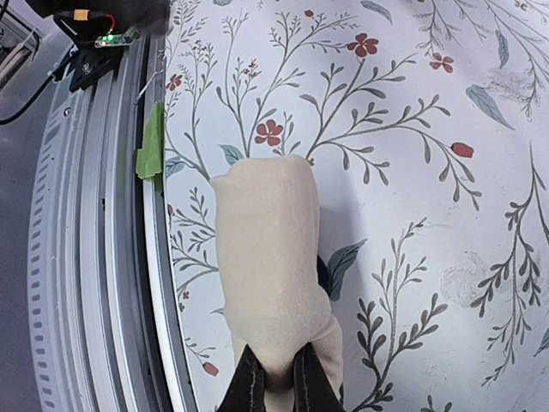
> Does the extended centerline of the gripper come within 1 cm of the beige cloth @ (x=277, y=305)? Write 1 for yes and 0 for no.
0
